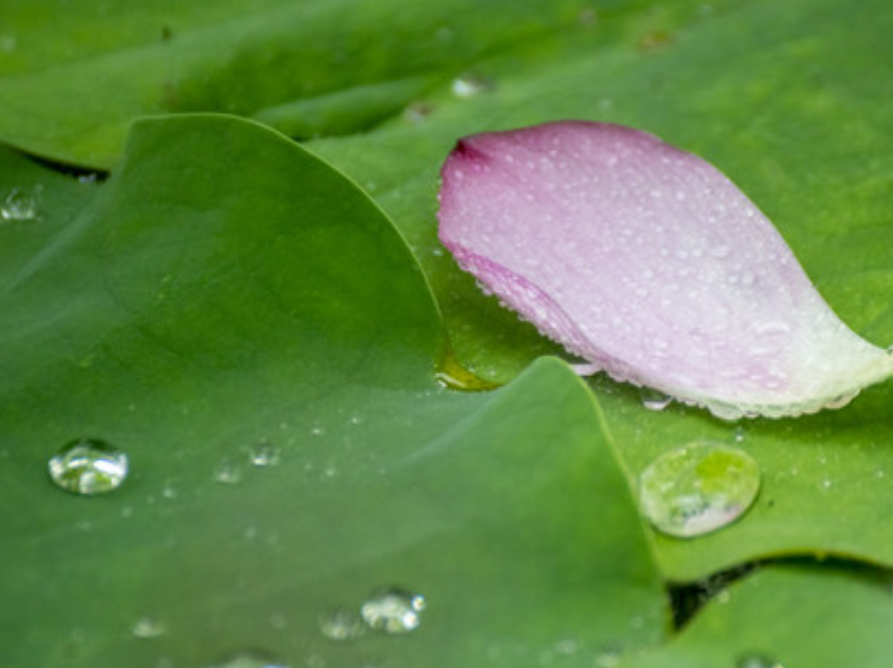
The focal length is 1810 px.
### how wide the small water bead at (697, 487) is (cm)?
1.8

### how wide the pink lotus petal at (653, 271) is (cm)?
3.7

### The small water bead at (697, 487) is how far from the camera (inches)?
10.4

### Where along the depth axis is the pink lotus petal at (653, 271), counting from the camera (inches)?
11.7

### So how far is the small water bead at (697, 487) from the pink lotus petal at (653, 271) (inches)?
1.8

